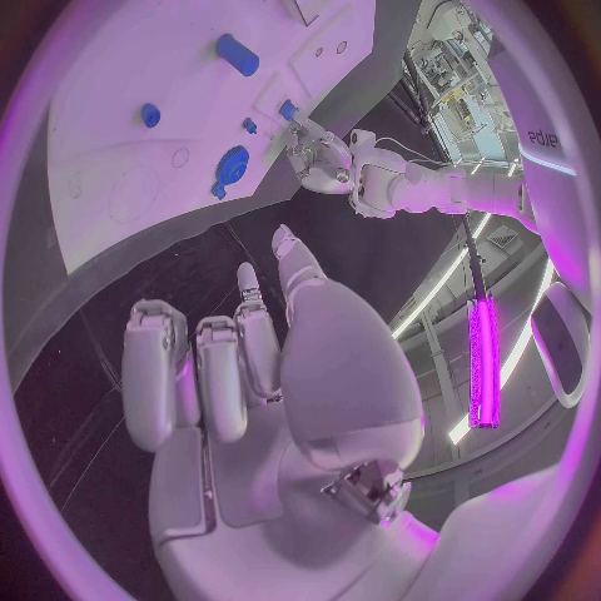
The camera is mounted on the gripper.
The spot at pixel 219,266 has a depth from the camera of 87 centimetres.
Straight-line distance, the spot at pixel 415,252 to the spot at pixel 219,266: 119 centimetres.
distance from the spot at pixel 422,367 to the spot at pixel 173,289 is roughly 290 centimetres
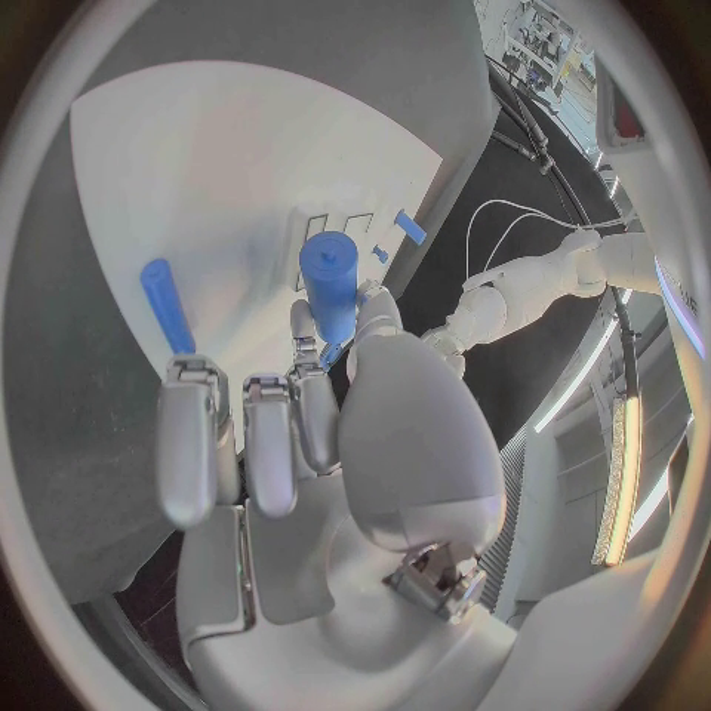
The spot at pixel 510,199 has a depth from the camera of 45 centimetres.
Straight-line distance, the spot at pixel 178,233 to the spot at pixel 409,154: 22 centimetres.
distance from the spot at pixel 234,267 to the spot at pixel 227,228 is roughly 2 centimetres
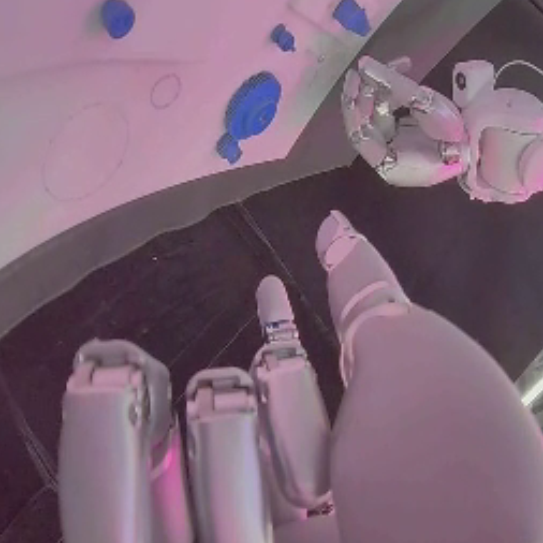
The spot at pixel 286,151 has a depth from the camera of 47 centimetres.
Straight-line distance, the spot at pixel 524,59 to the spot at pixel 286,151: 63 centimetres.
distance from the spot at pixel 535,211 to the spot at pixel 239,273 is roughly 102 centimetres
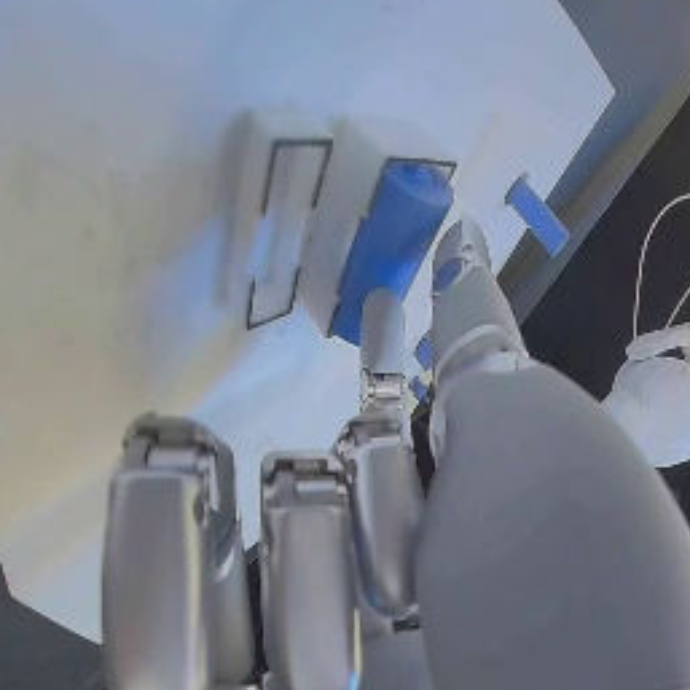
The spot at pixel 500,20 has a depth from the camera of 11 centimetres.
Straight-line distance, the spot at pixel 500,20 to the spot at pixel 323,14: 8 centimetres.
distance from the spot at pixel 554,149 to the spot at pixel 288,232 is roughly 21 centimetres
